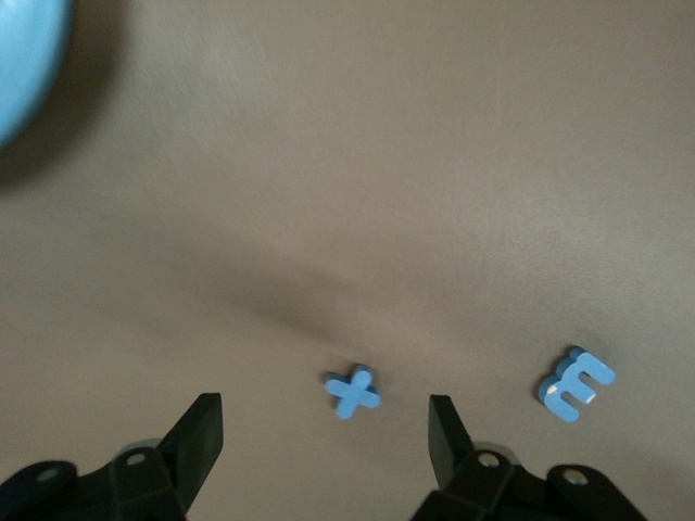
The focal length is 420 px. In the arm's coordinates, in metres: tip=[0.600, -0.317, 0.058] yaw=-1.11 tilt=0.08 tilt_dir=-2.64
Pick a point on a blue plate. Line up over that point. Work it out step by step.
Blue plate: pixel (35, 26)
Spot straight below the gripper: (331, 361)
Error right in the picture ≈ -0.119 m
Error up in the picture ≈ 0.162 m
Picture right, in the arm's axes = (cos(yaw), sin(yaw)) = (cos(-1.11), sin(-1.11)) = (0.445, -0.896)
Picture up, in the arm's axes = (-sin(yaw), cos(yaw)) = (0.896, 0.445)
Move = error right × picture right + error up × picture up = -0.119 × (0.445, -0.896) + 0.162 × (0.896, 0.445) = (0.092, 0.179) m
Target = tip + move = (0.600, -0.317) + (0.092, 0.179) = (0.692, -0.138) m
Distance to move = √(0.092² + 0.179²) = 0.201 m
Lined up already (within 0.02 m)? 0.201 ≥ 0.02, so no
